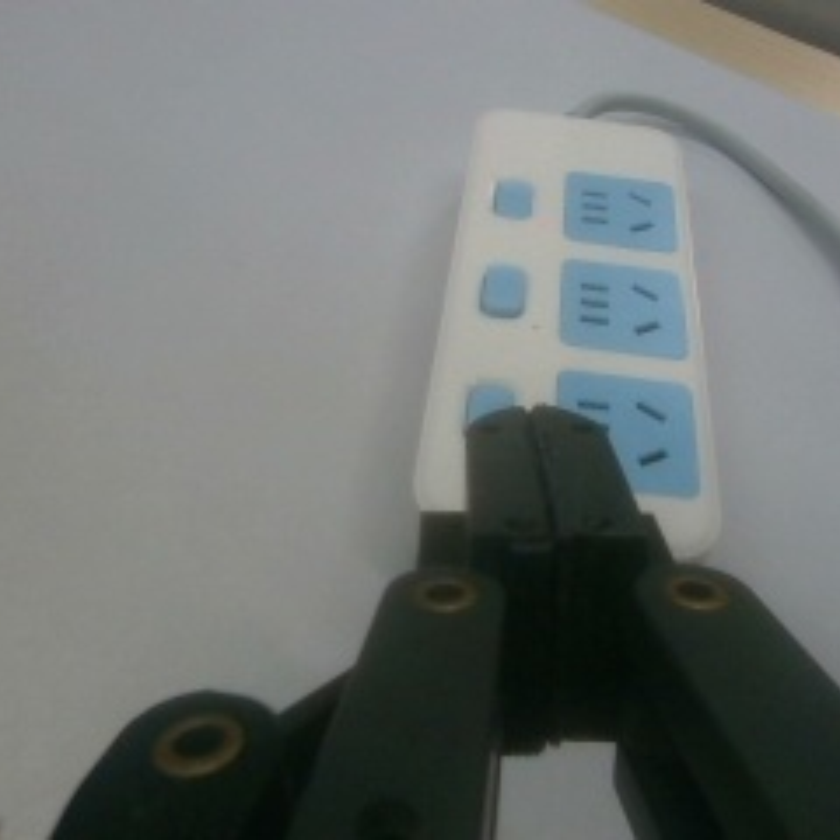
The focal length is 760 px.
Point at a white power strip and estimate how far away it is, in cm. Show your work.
Position in the image: (572, 337)
Endpoints: (446, 307), (702, 349)
Size in the image = √((702 - 446)² + (349 - 307)²) = 259 px
Actual size ≈ 7.0 cm
Depth = focal length × actual size / size in the image = 760 × 7.0 / 259 = 20.5 cm
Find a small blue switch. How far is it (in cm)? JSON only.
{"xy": [505, 281], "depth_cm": 21.3}
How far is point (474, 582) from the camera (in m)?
0.073
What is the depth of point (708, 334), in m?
0.249
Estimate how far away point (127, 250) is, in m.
0.252
